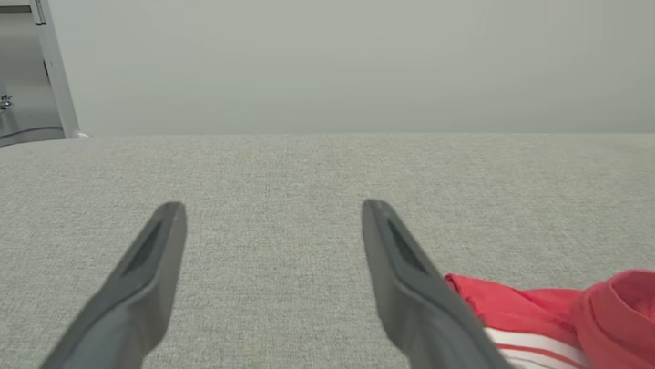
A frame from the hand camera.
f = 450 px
1. Which lies at a shorter distance from the camera: the point at (219, 138) or the point at (367, 2)?
the point at (219, 138)
2. Which has the lower depth value, the point at (268, 104) or the point at (630, 230)?
the point at (630, 230)
3. How much is the distance from the point at (268, 104) to the point at (630, 230)?
19.5 inches
